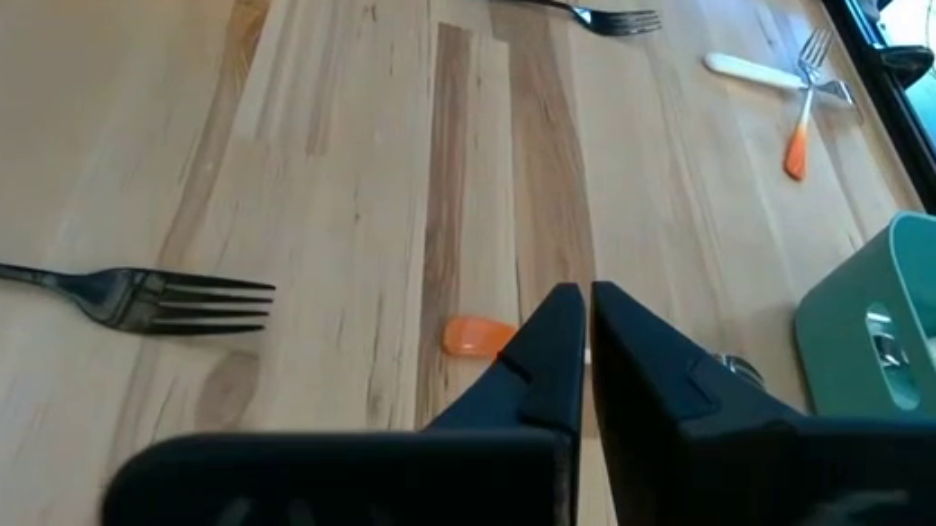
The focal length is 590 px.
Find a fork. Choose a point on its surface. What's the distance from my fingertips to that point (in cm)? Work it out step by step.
Where the fingertips would meet: at (587, 308), depth ≈ 10.9 cm
Fork: at (137, 299), depth ≈ 20.1 cm
Ahead = object depth − fingertip depth = 20.1 − 10.9 = 9.2 cm
Right of the fingertips ≈ -14.7 cm
Down from the fingertips ≈ 1.3 cm
Total distance = √(ahead² + right² + down²) = √(9.2² + (-14.7)² + 1.3²) = 17.4 cm
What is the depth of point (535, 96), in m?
0.344
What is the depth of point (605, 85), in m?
0.379
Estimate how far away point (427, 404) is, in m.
0.226
